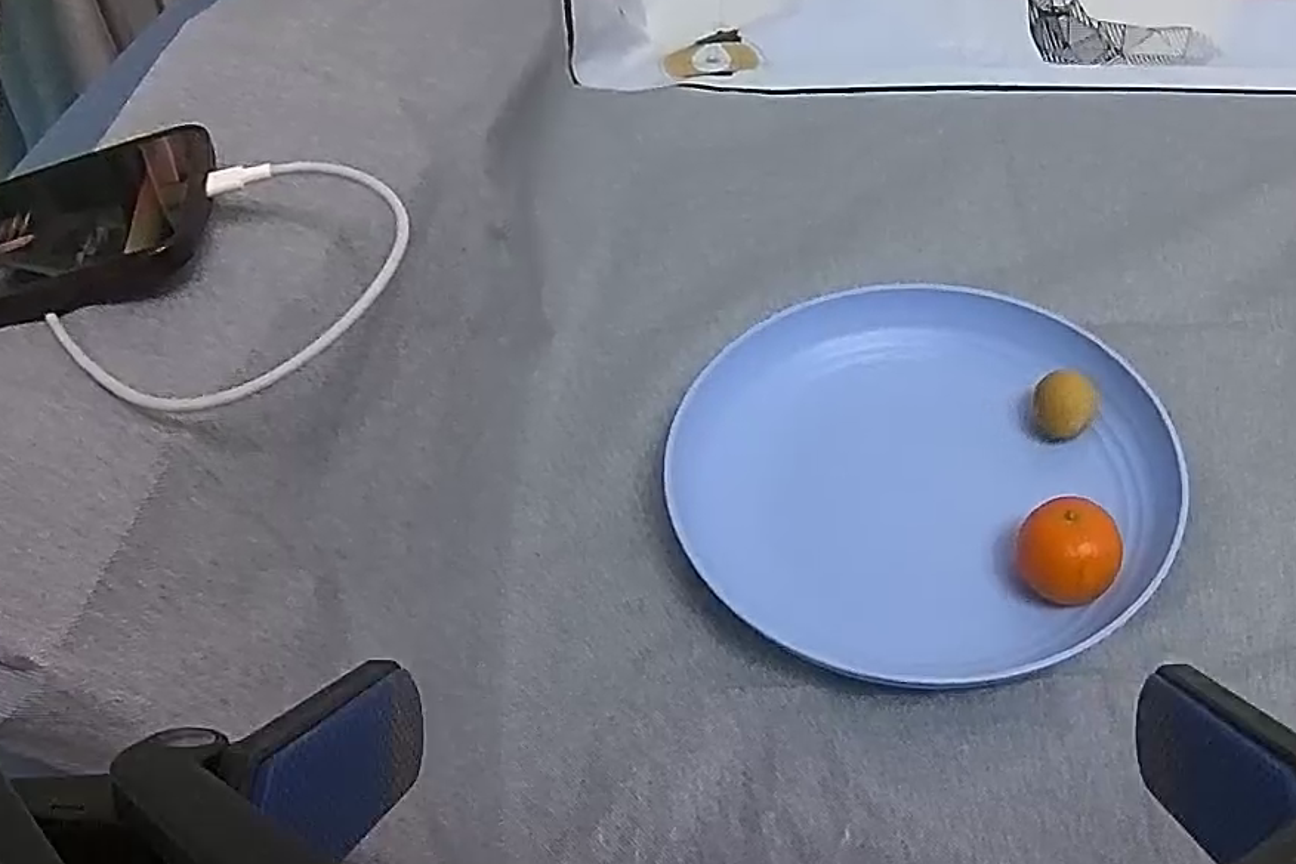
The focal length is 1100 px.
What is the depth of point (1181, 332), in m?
0.48
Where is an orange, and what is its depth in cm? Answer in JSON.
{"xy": [1068, 543], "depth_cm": 36.8}
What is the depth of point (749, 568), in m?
0.39
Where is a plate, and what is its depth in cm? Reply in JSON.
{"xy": [855, 463], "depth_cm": 42.7}
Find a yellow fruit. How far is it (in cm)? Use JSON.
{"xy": [1060, 403], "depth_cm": 42.2}
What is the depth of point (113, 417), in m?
0.26
